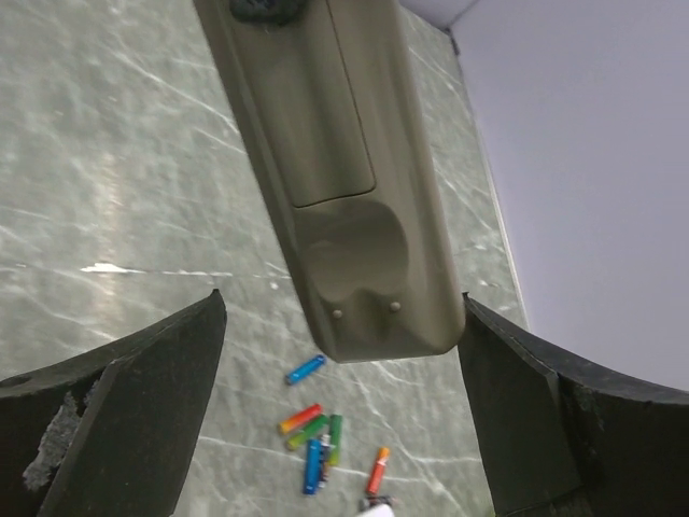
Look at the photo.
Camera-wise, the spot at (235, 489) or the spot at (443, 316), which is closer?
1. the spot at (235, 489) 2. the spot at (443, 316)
2
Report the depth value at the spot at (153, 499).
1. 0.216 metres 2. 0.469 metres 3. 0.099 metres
3
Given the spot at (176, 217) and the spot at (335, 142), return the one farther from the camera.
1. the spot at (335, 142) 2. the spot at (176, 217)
2
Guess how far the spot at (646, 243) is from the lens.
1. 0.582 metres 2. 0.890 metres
1
